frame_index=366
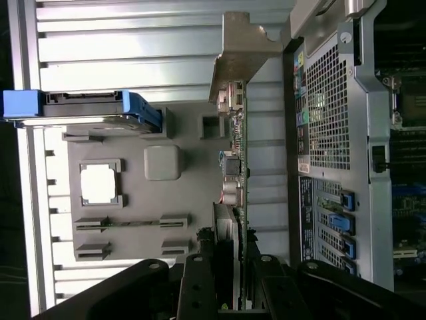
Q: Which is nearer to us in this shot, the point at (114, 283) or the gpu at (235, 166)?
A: the point at (114, 283)
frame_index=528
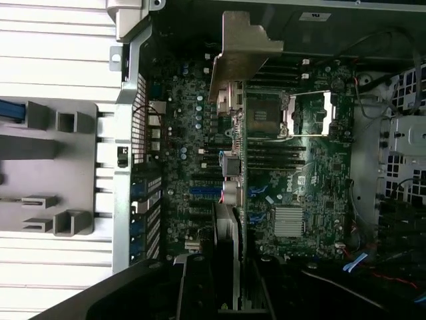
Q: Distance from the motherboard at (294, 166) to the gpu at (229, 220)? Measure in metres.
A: 0.284 m
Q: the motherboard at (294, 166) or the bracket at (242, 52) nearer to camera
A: the bracket
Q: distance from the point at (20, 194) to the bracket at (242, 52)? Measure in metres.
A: 0.446 m
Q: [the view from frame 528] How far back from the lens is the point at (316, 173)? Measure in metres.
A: 0.398 m
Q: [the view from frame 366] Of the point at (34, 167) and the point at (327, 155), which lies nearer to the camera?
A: the point at (327, 155)
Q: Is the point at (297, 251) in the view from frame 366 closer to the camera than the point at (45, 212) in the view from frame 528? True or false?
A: true
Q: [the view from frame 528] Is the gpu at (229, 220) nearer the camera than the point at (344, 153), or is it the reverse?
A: the gpu at (229, 220)
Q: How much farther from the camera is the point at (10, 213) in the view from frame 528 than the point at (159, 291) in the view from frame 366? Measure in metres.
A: 0.311 m
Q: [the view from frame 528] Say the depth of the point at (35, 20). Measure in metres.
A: 0.404 m
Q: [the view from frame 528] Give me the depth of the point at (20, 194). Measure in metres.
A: 0.408 m
